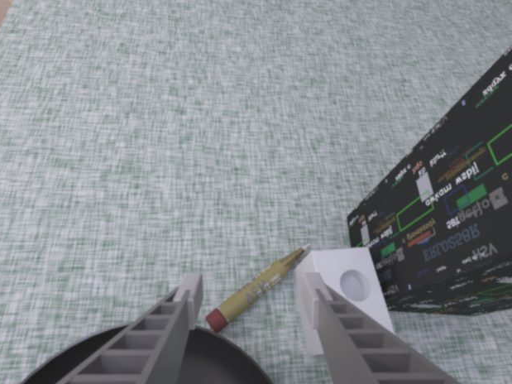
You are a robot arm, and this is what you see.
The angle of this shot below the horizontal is 59°.
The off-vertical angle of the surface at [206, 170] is 90°.
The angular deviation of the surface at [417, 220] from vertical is 0°.
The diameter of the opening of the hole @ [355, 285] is 2 cm.
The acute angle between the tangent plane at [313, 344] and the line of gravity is 0°.
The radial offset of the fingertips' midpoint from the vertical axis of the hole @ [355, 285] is 9 cm.
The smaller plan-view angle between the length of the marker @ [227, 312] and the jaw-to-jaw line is 39°.
